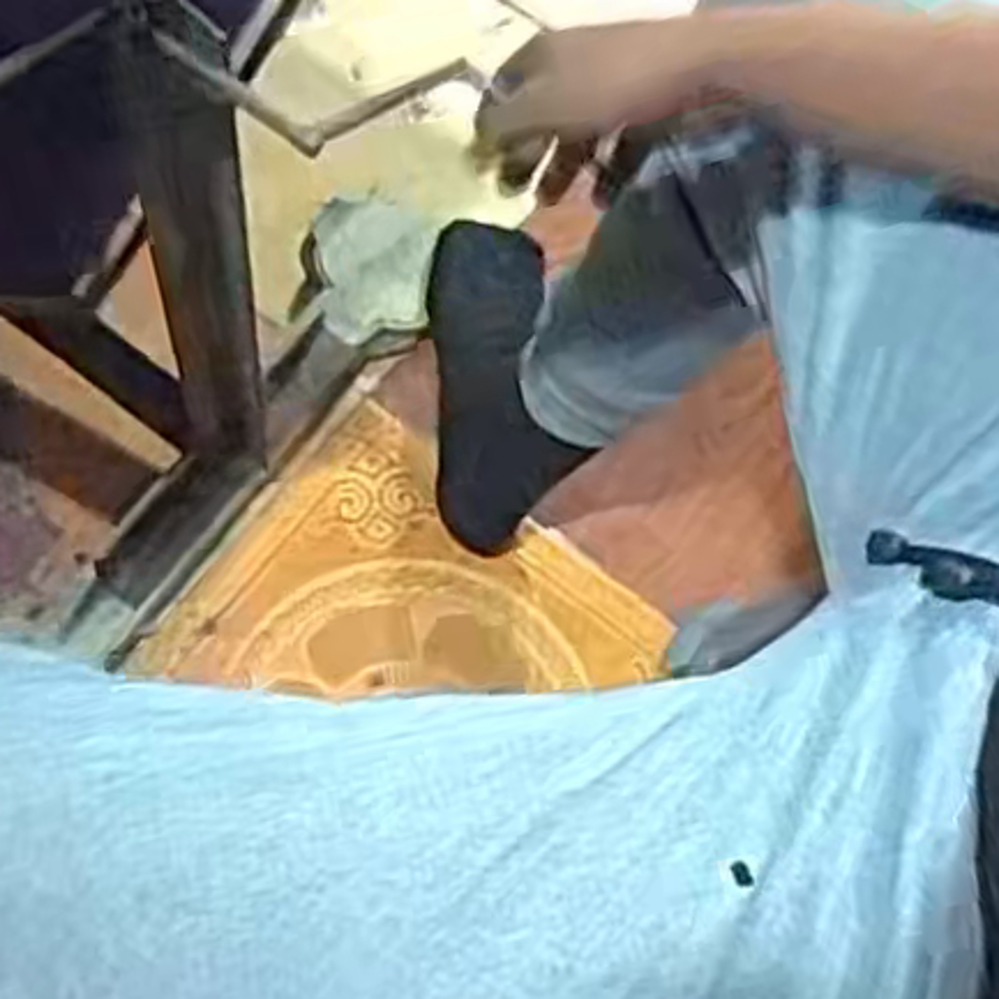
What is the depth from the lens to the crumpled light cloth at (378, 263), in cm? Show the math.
Edges: (370, 194), (370, 349)
Physical span across the view ≈ 12.6 cm
Apparent span = 349 - 194 = 155 px
Focal length ≈ 1370 px
Depth = focal length × physical span / apparent span = 1370 × 12.6 / 155 = 111.4 cm
